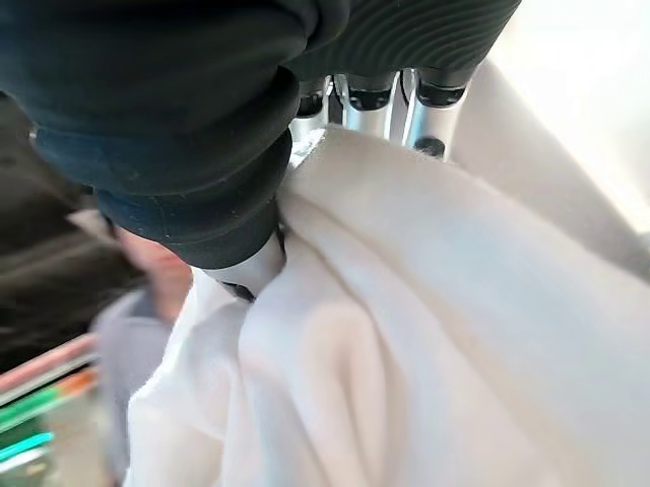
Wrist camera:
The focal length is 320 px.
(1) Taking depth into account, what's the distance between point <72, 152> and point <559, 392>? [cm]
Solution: about 12.1 cm
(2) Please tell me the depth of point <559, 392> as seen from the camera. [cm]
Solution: about 8.4 cm
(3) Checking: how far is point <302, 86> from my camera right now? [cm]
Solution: about 12.0 cm
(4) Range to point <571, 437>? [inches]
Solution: about 3.3 in
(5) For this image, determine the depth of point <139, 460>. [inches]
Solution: about 3.7 in
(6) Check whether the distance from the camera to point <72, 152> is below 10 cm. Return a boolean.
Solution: true
